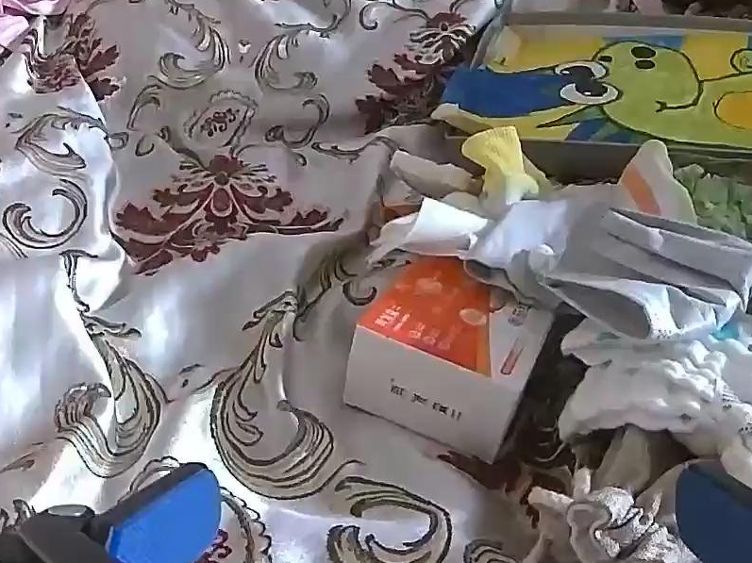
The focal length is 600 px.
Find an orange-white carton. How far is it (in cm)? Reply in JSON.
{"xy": [441, 348], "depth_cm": 26.8}
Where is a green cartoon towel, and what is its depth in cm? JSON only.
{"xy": [676, 93], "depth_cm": 56.9}
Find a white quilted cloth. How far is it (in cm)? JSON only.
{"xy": [714, 386], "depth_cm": 23.0}
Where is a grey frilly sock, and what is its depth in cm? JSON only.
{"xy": [606, 546], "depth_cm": 19.7}
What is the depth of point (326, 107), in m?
0.55
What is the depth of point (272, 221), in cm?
40.7
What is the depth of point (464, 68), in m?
0.62
